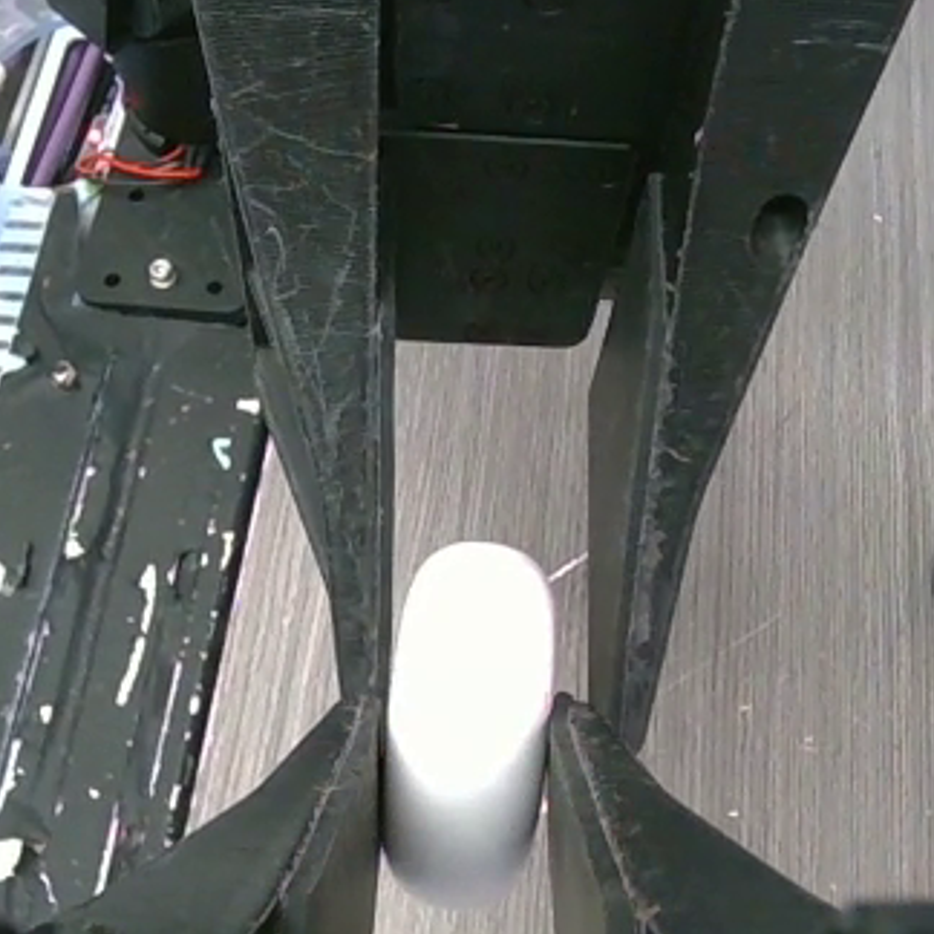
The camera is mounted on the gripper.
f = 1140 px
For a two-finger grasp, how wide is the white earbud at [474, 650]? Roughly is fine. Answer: roughly 19 mm
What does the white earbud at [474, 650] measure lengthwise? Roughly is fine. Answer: My estimate is 46 mm.
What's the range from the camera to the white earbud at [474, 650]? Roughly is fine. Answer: The depth is 137 mm.
